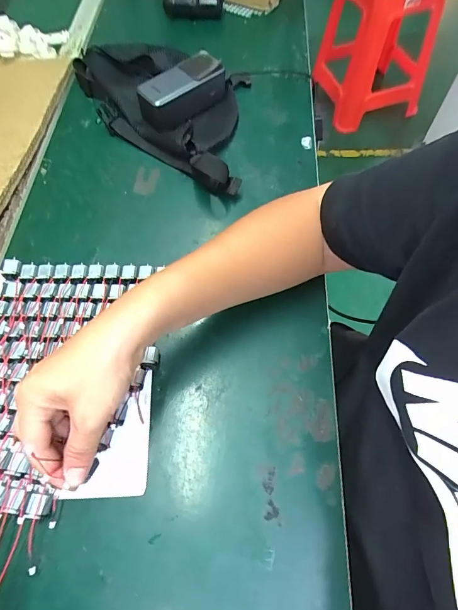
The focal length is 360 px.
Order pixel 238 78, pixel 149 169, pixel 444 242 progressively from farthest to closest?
pixel 238 78 → pixel 149 169 → pixel 444 242

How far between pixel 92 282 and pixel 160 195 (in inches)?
6.01

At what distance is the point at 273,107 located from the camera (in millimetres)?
565

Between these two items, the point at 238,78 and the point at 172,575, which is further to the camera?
the point at 238,78

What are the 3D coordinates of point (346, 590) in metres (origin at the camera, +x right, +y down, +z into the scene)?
(0.097, 0.237, 0.295)

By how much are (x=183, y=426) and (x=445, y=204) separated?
0.954ft

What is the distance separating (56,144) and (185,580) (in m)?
0.56

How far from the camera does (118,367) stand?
10.30 inches

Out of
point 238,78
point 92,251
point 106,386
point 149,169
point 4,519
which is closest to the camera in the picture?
point 106,386

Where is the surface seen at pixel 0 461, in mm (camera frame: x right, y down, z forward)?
(-211, 144, 327)

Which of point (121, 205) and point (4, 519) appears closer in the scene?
point (4, 519)

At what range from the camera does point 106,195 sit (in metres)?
0.48

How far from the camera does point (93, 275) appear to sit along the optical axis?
41.3cm

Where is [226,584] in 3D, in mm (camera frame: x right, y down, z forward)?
(-2, 237, 302)

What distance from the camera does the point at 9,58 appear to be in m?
0.60

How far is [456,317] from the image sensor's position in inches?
8.87

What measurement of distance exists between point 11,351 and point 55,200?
0.21 m

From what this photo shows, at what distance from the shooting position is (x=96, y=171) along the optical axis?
1.620 feet

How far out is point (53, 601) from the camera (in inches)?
11.56

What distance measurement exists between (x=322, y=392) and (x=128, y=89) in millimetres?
504

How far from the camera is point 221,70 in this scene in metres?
0.51

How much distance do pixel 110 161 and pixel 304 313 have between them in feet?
1.13

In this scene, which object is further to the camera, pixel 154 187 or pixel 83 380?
pixel 154 187
